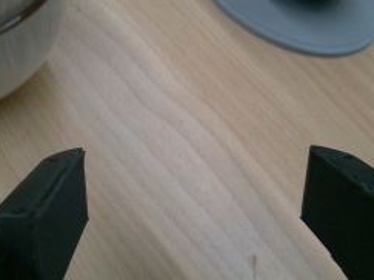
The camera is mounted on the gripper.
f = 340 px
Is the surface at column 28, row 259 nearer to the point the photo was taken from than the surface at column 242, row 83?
Yes.
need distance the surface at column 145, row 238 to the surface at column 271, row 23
Roughly 6.5 in.
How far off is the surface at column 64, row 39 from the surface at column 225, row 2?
Roughly 4.3 in.
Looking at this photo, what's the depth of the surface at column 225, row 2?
Roughly 8.9 in.
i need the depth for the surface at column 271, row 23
Roughly 9.0 in.
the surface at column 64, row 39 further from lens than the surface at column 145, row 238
Yes.
